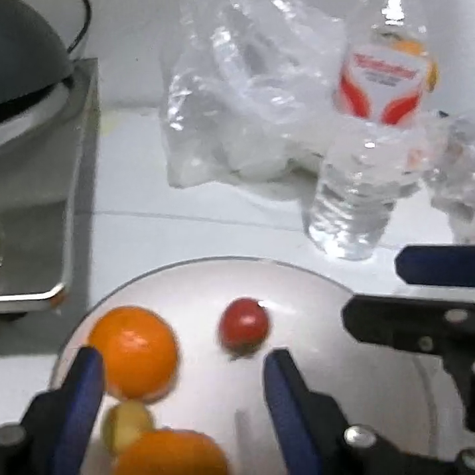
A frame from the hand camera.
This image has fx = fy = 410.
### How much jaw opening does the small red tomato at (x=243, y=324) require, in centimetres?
2.7 cm

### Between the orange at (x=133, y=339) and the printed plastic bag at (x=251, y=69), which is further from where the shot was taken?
the printed plastic bag

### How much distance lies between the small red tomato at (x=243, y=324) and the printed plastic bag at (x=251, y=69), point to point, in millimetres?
206 mm

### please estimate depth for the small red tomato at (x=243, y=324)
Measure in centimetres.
20.8 cm

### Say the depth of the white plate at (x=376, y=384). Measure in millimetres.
189 mm

